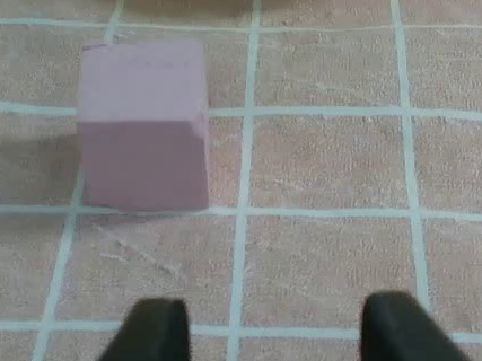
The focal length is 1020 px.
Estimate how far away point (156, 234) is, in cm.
28.3
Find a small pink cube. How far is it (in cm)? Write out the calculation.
Location: (141, 87)
Edges: (141, 43), (144, 210)
Size in the image = sqrt((144 - 141)**2 + (210 - 43)**2) = 167 px
Physical size ~ 4.7 cm
Depth = focal length * physical size / size in the image = 1020 * 4.7 / 167 = 28.7 cm
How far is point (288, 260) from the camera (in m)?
0.274
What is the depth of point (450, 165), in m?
0.298
